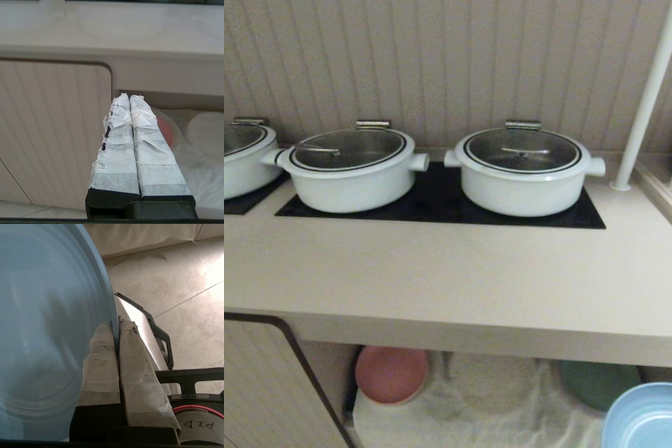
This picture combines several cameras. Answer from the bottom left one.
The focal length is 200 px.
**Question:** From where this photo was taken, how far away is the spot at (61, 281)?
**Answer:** The spot at (61, 281) sits about 15.6 cm away.

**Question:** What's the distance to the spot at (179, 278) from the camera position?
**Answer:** Its depth is about 94.9 cm.

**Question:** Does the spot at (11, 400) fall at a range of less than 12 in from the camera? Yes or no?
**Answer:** Yes.

